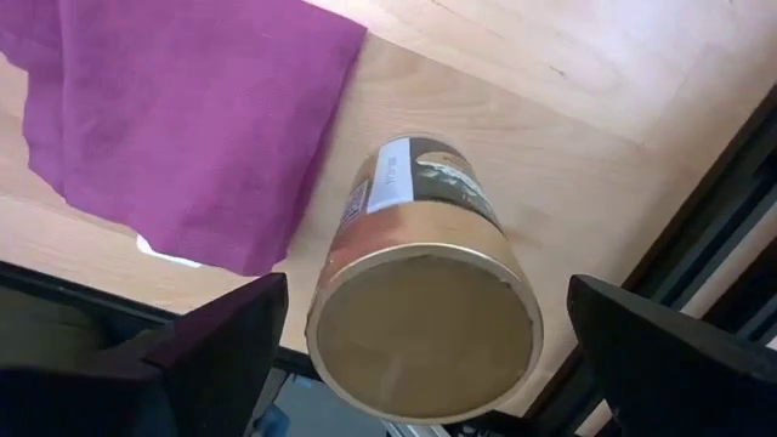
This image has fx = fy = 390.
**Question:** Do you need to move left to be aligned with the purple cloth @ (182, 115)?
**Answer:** yes

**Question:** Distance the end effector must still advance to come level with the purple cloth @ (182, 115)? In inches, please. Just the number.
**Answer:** 2.5

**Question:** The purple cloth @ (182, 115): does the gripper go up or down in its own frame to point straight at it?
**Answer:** up

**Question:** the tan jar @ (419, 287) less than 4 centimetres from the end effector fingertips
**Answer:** yes

